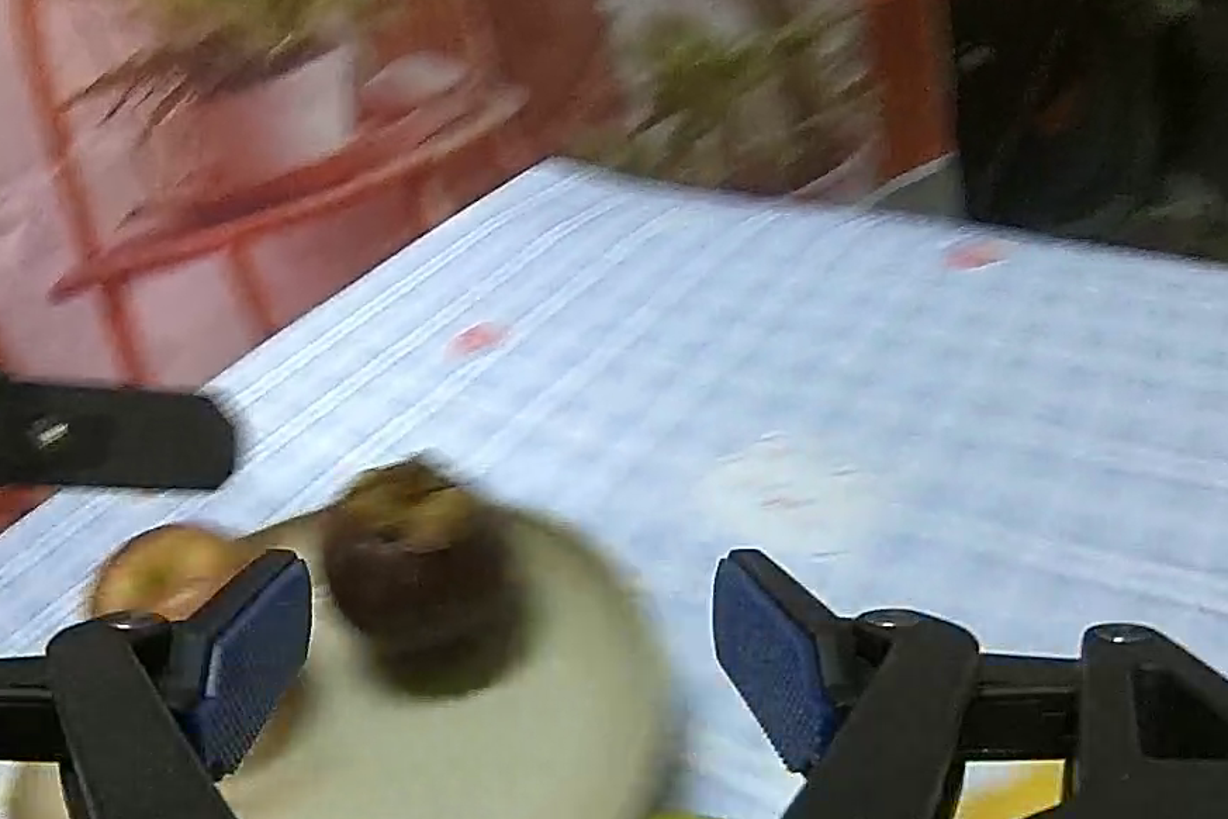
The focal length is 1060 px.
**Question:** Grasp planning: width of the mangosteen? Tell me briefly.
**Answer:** Just about 0.052 m.

